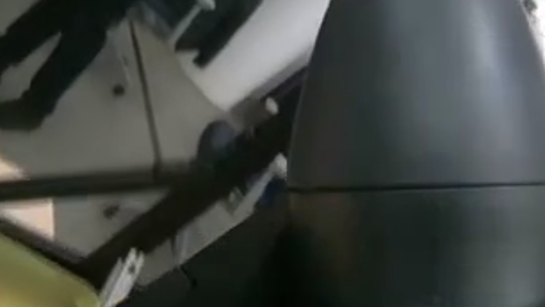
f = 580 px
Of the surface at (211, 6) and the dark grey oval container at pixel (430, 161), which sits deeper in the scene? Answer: surface at (211, 6)
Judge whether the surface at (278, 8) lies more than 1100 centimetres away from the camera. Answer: Nope.
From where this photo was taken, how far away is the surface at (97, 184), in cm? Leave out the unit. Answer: 62.3
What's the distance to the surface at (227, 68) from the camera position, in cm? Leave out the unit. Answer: 419.0
